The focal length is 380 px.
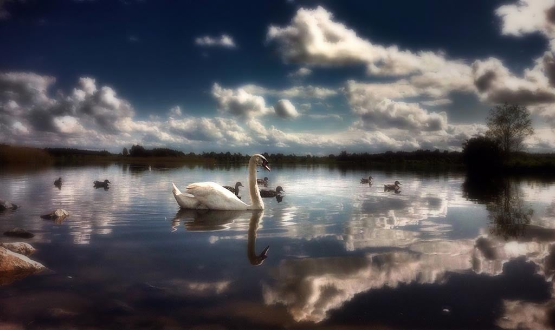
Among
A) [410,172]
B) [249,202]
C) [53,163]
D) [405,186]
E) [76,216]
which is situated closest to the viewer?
[76,216]

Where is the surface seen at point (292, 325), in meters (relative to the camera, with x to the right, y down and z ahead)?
(0.18, 1.95, 4.64)

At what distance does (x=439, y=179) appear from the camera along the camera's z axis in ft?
119

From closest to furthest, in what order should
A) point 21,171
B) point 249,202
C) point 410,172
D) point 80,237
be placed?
1. point 80,237
2. point 249,202
3. point 21,171
4. point 410,172

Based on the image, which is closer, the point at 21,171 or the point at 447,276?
the point at 447,276

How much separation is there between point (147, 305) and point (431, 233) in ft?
24.9

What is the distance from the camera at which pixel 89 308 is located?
16.2 feet

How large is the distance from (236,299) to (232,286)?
1.61 ft

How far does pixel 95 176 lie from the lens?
107 ft

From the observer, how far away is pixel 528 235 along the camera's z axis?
32.9 ft

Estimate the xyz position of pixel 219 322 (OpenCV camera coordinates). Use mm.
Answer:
(-703, 1907, 4617)

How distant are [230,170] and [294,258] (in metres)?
45.9

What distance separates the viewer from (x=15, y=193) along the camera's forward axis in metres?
17.4

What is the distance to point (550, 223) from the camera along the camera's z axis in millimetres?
12039

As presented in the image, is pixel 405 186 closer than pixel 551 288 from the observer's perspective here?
No

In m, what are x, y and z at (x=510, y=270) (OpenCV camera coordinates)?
(4.24, 1.92, 6.95)

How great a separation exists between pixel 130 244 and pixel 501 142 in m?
61.8

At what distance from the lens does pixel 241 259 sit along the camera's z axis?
7195 millimetres

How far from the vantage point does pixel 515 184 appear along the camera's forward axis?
32.2 meters

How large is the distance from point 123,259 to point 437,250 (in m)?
6.39

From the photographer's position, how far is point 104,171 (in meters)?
43.4

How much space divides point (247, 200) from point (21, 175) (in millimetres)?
22843

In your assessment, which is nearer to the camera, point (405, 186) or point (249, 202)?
point (249, 202)
